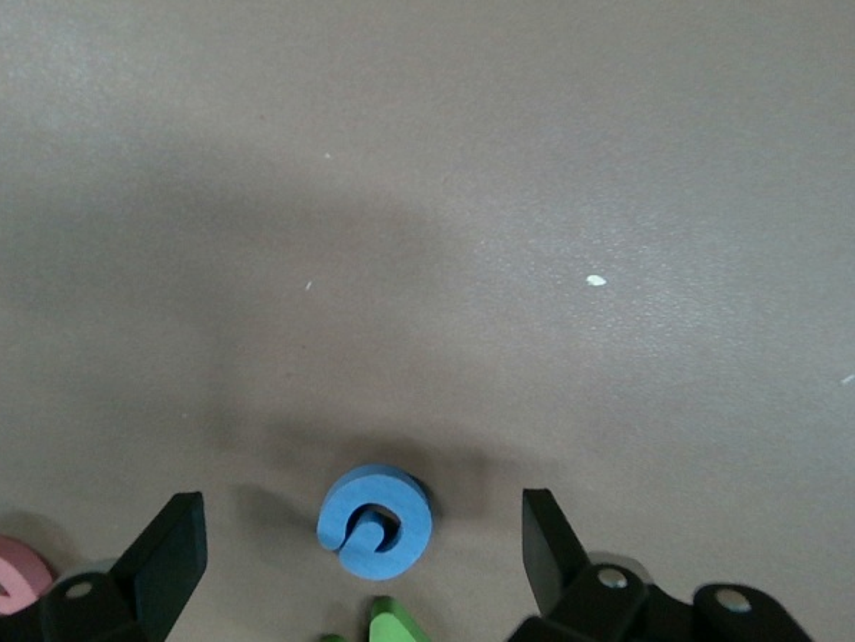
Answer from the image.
Would pushing the blue round letter at (374, 523) to the right, as seen from the camera, move it toward the pink letter at (0, 569)?
no
Would a person facing the camera need to reach to their right to get the pink letter at (0, 569)?
yes
